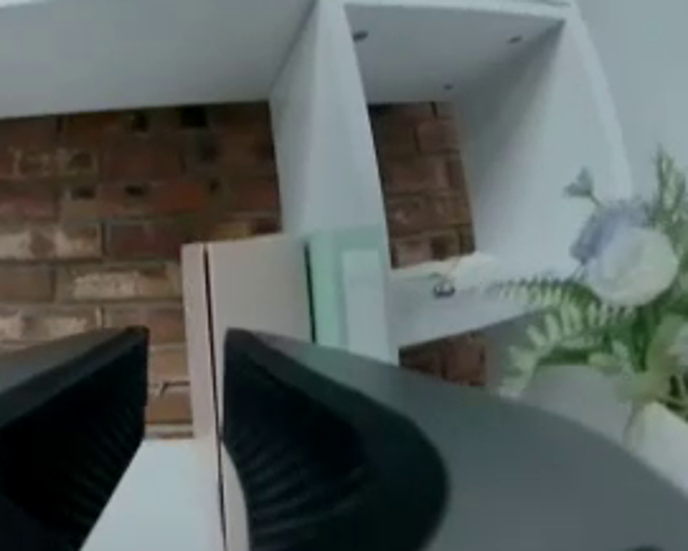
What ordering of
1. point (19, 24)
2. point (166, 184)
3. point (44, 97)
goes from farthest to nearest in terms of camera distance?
point (166, 184), point (44, 97), point (19, 24)

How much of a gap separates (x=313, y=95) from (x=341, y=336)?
201 mm

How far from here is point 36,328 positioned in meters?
0.431

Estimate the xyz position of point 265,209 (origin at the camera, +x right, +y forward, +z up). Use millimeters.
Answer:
(-107, 535, 90)

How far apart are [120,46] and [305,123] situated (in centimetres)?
18.9

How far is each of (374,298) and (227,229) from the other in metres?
0.342

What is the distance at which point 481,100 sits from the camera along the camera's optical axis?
48.9 centimetres

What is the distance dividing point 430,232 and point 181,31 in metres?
0.483

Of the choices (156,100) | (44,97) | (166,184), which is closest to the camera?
(44,97)

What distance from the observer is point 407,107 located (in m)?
0.617

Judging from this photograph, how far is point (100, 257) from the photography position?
0.456m

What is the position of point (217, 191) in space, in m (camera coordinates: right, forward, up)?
(-0.171, 0.508, 0.111)

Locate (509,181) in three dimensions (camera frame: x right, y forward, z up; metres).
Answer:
(0.206, 0.488, 0.103)

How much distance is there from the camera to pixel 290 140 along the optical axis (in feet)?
1.286

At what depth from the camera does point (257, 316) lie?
223 mm

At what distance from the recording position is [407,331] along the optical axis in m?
0.278

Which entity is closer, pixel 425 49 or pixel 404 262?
pixel 425 49

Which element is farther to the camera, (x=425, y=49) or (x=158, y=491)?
(x=158, y=491)

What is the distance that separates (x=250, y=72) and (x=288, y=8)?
0.395ft

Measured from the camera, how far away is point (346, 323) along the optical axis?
0.226m

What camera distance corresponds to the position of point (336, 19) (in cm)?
25.1

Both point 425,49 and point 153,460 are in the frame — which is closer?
point 425,49

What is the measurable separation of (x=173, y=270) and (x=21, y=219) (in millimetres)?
236
